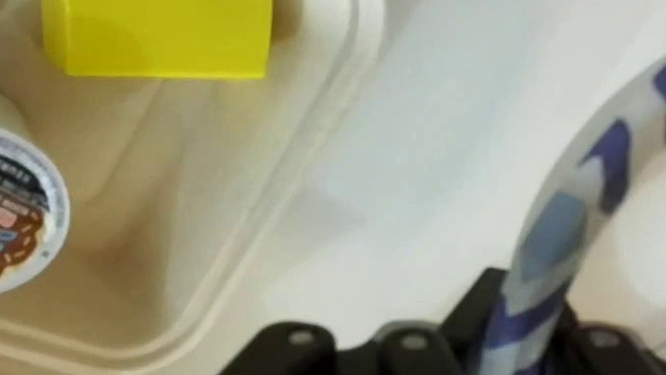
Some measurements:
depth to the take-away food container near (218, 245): 249 mm.
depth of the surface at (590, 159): 119 mm.
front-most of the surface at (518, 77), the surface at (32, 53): The surface at (32, 53).
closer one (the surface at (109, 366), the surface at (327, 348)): The surface at (327, 348).
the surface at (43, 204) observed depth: 200 mm.
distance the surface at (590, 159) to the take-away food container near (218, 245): 155 mm.
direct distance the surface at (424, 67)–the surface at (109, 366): 173 mm.
